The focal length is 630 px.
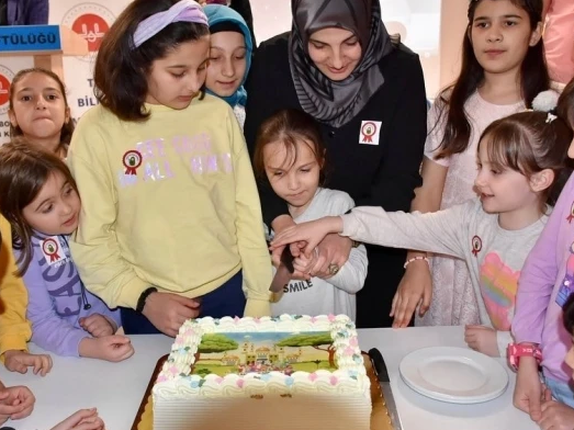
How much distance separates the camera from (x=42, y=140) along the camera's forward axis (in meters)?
2.65

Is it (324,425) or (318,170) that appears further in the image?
(318,170)

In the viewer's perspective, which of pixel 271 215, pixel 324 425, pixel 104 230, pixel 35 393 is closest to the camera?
pixel 324 425

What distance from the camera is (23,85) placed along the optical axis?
2688 millimetres

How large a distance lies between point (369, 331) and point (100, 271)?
2.53ft

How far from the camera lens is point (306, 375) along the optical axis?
4.21 ft

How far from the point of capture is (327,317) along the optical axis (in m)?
1.59

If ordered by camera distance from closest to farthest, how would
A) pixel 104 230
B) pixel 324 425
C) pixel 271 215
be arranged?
pixel 324 425 < pixel 104 230 < pixel 271 215

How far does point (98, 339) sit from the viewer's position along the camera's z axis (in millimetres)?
1647

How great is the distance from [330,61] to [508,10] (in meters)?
0.59

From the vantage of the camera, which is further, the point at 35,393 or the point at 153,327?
the point at 153,327

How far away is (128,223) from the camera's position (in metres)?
1.81

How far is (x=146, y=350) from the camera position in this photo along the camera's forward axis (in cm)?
167

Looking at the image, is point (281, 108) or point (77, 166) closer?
point (77, 166)

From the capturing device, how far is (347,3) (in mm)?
1969

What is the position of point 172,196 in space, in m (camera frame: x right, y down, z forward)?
(-0.33, -0.05, 1.80)

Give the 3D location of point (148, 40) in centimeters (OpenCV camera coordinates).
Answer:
(-38, -48, 173)

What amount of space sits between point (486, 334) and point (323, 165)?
74 centimetres

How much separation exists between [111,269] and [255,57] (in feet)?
2.94

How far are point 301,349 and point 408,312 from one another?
0.59 m

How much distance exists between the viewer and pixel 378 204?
2067mm

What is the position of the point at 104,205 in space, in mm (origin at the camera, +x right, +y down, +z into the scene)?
(-511, -26, 1761)

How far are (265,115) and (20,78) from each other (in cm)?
127
